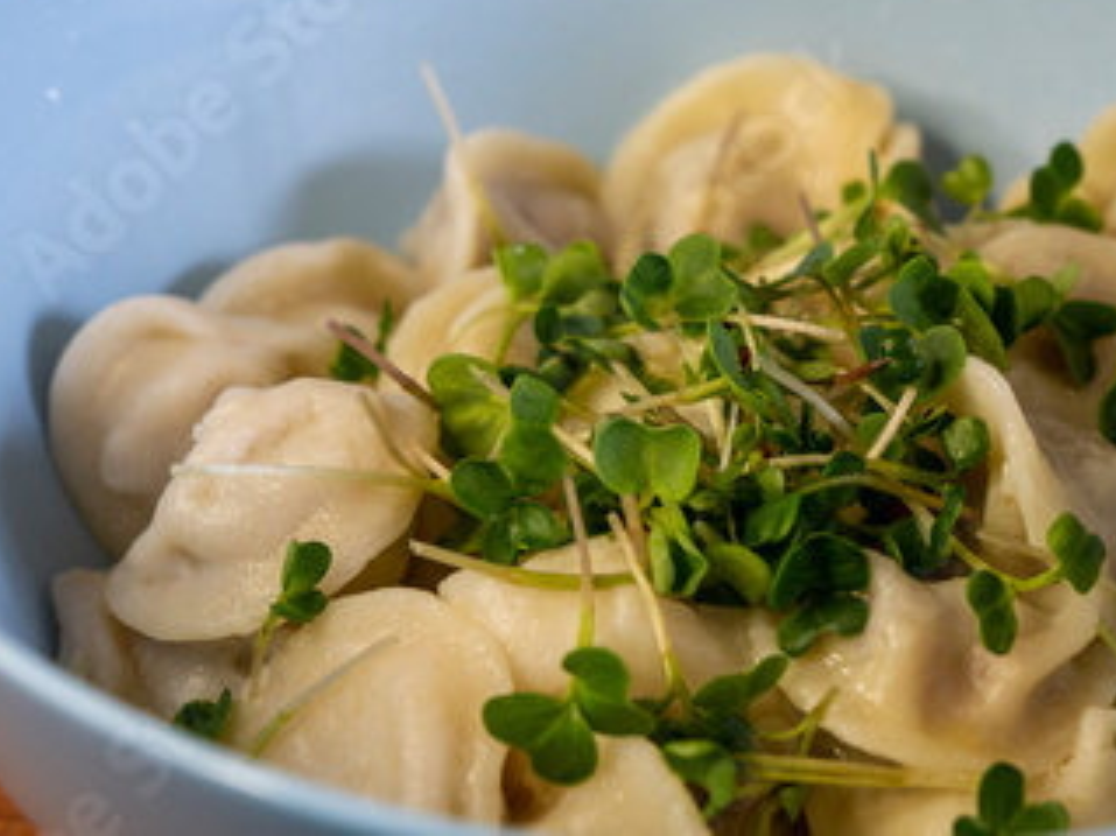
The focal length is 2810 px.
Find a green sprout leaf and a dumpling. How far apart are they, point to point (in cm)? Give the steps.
Green sprout leaf: at (568, 718), depth ≈ 27.2 cm
Dumpling: at (956, 676), depth ≈ 28.7 cm
Difference in the image plane ≈ 3.9 cm
Depth difference = 28.7 - 27.2 = 1.5 cm
Distance = sqrt(difference in the image plane^2 + depth difference^2) = sqrt(3.9^2 + 1.5^2) = 4.2 cm
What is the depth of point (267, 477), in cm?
30.5
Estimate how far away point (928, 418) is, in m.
0.301
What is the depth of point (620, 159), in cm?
38.3
